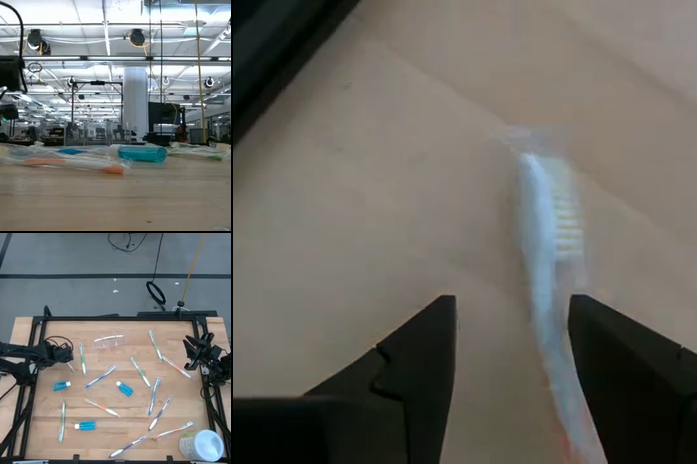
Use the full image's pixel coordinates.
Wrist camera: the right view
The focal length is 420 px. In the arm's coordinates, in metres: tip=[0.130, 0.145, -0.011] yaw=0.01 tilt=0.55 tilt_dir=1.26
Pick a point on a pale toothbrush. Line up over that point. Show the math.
Pale toothbrush: at (546, 245)
Going straight down, the gripper lands at: (505, 308)
Offset right in the image ≈ 0.011 m
Offset up in the image ≈ 0.018 m
Image right, in the arm's axes = (cos(yaw), sin(yaw)) = (cos(0.01), sin(0.01)) = (1.000, 0.010)
Image up, in the arm's axes = (-sin(yaw), cos(yaw)) = (-0.010, 1.000)
Move = offset right × image right + offset up × image up = 0.011 × (1.000, 0.010) + 0.018 × (-0.010, 1.000) = (0.011, 0.018) m
Goal = tip + move = (0.130, 0.145) + (0.011, 0.018) = (0.141, 0.163) m
Distance to move = √(0.011² + 0.018²) = 0.021 m
Already lined up (within 0.02 m)? 0.021 ≥ 0.02, so no
